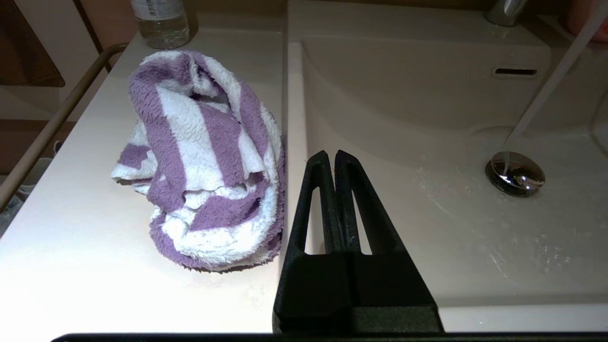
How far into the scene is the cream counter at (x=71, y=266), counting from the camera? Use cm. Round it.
22
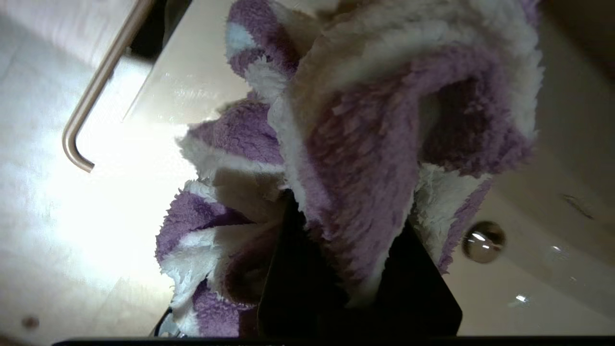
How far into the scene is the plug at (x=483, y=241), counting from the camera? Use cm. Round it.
49
